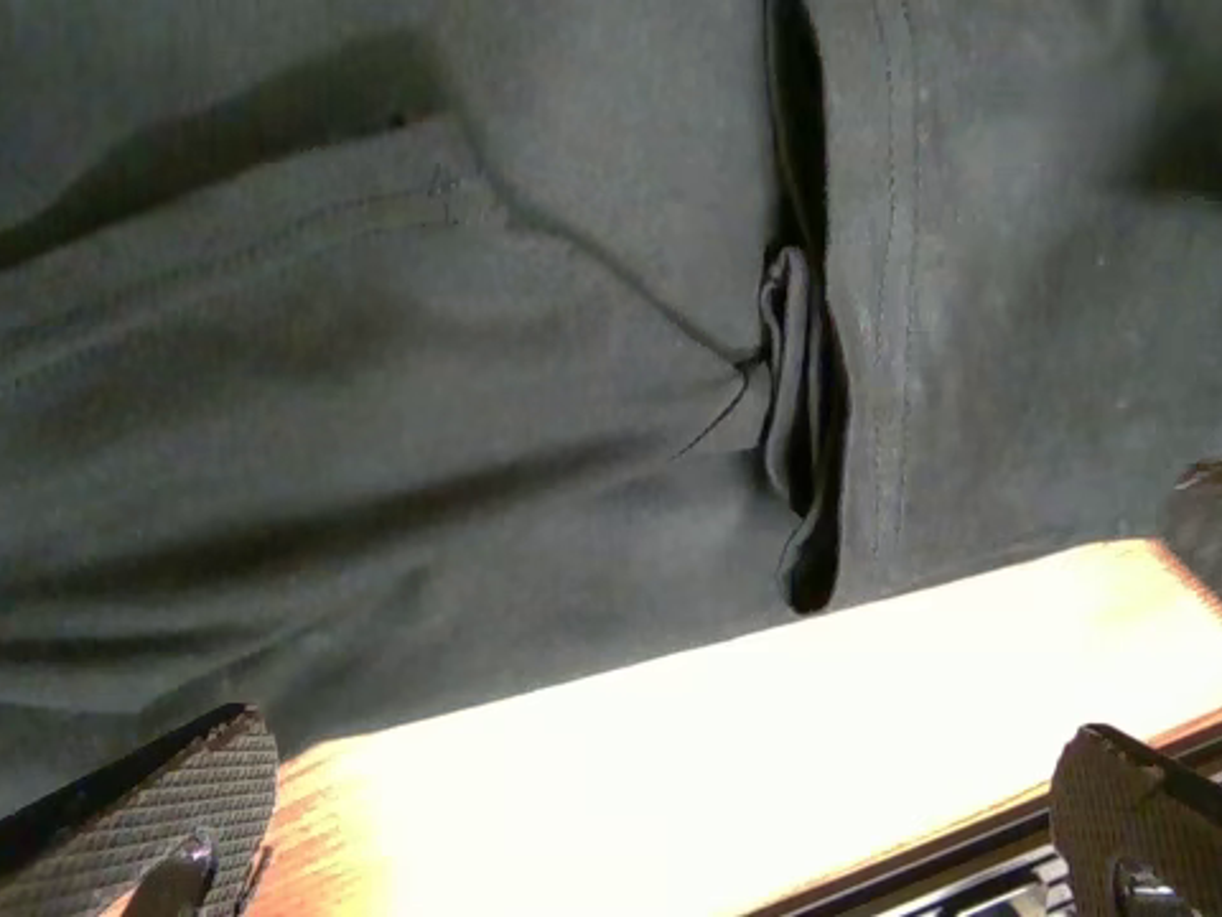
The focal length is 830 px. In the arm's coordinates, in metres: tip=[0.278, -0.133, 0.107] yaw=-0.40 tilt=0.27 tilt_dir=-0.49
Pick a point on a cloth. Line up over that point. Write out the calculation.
Cloth: pixel (472, 345)
Going straight down, the gripper lands at: (545, 412)
Offset right in the image ≈ -0.014 m
Offset up in the image ≈ 0.017 m
Image right, in the arm's axes = (cos(yaw), sin(yaw)) = (cos(-0.40), sin(-0.40)) = (0.921, -0.389)
Image up, in the arm's axes = (-sin(yaw), cos(yaw)) = (0.389, 0.921)
Move = offset right × image right + offset up × image up = -0.014 × (0.921, -0.389) + 0.017 × (0.389, 0.921) = (-0.006, 0.021) m
Goal = tip + move = (0.278, -0.133) + (-0.006, 0.021) = (0.272, -0.112) m
Length of the move = √((-0.006)² + 0.021²) = 0.022 m
Lined up before moving (within 0.02 m)? 0.022 ≥ 0.02, so no
